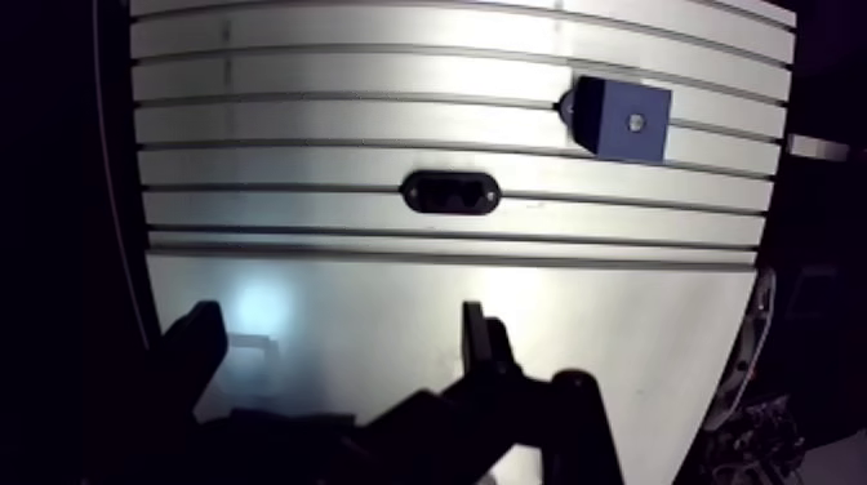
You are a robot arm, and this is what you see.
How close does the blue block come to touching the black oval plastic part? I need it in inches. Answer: 4 inches
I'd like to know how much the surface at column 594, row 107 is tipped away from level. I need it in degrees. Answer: 81°
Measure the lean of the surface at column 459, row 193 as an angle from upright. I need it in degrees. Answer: 60°
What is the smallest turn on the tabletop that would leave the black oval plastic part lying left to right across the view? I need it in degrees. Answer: 4°
